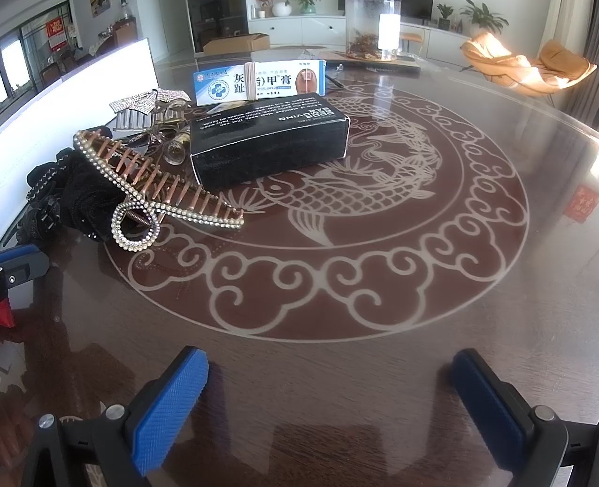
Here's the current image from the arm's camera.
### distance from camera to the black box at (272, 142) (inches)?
6.7

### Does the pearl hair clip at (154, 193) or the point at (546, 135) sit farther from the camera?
point at (546, 135)

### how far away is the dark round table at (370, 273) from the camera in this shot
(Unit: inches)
5.3

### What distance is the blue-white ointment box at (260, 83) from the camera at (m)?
0.268

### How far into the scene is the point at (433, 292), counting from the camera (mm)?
126

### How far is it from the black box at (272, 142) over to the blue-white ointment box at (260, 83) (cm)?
14.6

